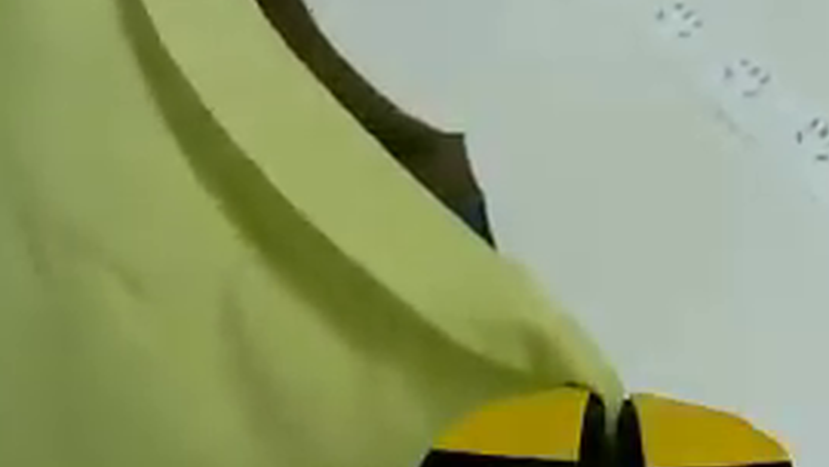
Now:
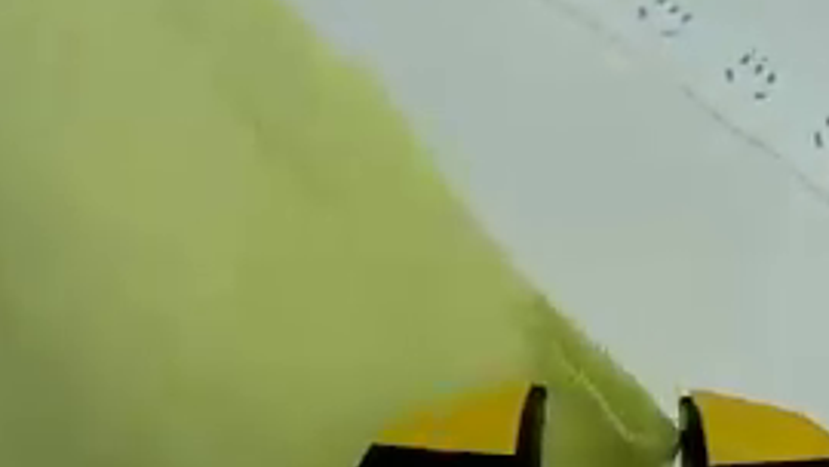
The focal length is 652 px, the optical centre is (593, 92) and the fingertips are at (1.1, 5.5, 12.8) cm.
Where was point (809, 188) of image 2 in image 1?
out of view
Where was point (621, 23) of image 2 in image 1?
[707, 82]
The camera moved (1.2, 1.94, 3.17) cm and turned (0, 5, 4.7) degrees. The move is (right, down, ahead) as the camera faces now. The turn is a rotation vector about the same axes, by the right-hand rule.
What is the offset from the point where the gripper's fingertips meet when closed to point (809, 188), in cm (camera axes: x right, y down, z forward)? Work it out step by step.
Match in image 1: out of view, so can't triangulate
Depth ≈ 21.7 cm
Right of the camera ≈ 7.5 cm
Down from the camera ≈ 3.3 cm
Offset = (right, down, depth) − fingertips = (7.5, 3.3, 21.7) − (1.1, 5.5, 12.8) = (6.4, -2.2, 8.9) cm
Between the fingers? no
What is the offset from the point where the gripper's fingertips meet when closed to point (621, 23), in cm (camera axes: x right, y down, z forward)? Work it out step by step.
Match in image 1: (707, 82)
Lens distortion: small
With the camera's turn undone = (707, 82) rotated by (0, -5, -4.7) degrees = (648, 75)
Shift in y = 75 − 23 = 52 px
Pixels from centre = 75 − 92 = -17 px
Depth = (focal length × move down − pixels from centre × move ahead) ÷ shift = (652 × 1.94 − (-17) × 3.17) ÷ 52 = (1264.88 − (-53.89)) ÷ 52 = 1318.77 ÷ 52 = 25.4 cm
Right of the camera = (x − centre x) × depth ÷ focal length = (621 − 593) × 25.4 ÷ 652 = 1.1 cm
Down from the camera = (y − centre y) × depth ÷ focal length = (23 − 92) × 25.4 ÷ 652 = -2.7 cm
Offset = (right, down, depth) − fingertips = (1.1, -2.7, 25.4) − (1.1, 5.5, 12.8) = (0.0, -8.2, 12.6) cm
Between the fingers? no
